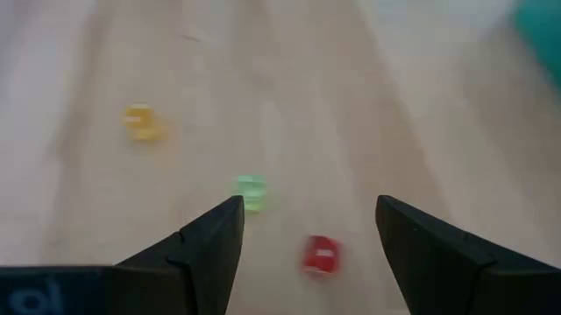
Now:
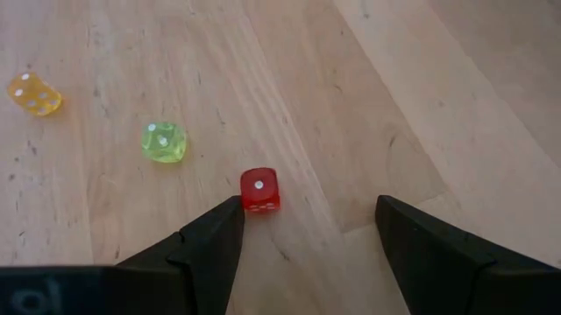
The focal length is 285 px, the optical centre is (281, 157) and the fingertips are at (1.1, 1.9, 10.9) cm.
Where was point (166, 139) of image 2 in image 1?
[252, 190]
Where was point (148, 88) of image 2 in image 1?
[237, 135]
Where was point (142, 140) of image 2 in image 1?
[233, 186]
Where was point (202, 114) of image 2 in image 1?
[279, 170]
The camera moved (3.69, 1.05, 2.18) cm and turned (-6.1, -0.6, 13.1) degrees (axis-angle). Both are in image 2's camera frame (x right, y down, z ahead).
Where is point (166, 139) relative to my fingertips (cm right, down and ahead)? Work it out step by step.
Match in image 1: (252, 190)
Lens distortion: small
Without the rotation = (252, 190) rotated by (6.1, 0.6, -13.1) degrees = (260, 165)
Shift in x = 260 - 166 = 94 px
Pixels from centre = 260 - 281 = -21 px
Depth = (focal length * move right - pixels from centre * move ahead) / shift = (285 * 3.69 - (-21) * 2.18) / 94 = (1051.65 - (-45.78)) / 94 = 1097.43 / 94 = 11.7 cm
Right of the camera = (x - centre x) * depth / focal length = (166 - 281) * 11.7 / 285 = -4.7 cm
Down from the camera = (y - centre y) * depth / focal length = (139 - 157) * 11.7 / 285 = -0.7 cm
From the fingertips = (right, down, depth) - fingertips = (-4.7, -0.7, 11.7) - (1.1, 1.9, 10.9) = (-5.8, -2.6, 0.8) cm
If I closed now, would that point be between the fingertips? no
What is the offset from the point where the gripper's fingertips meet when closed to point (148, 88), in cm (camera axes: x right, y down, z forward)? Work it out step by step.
Match in image 1: (237, 135)
Lens distortion: small
Without the rotation = (237, 135) rotated by (6.1, 0.6, -13.1) degrees = (232, 115)
Shift in x = 232 - 148 = 84 px
Pixels from centre = 232 - 281 = -49 px
Depth = (focal length * move right - pixels from centre * move ahead) / shift = (285 * 3.69 - (-49) * 2.18) / 84 = (1051.65 - (-106.82)) / 84 = 1158.47 / 84 = 13.8 cm
Right of the camera = (x - centre x) * depth / focal length = (148 - 281) * 13.8 / 285 = -6.4 cm
Down from the camera = (y - centre y) * depth / focal length = (88 - 157) * 13.8 / 285 = -3.3 cm
From the fingertips = (right, down, depth) - fingertips = (-6.4, -3.3, 13.8) - (1.1, 1.9, 10.9) = (-7.5, -5.2, 2.9) cm
If I closed now, would that point be between the fingertips? no
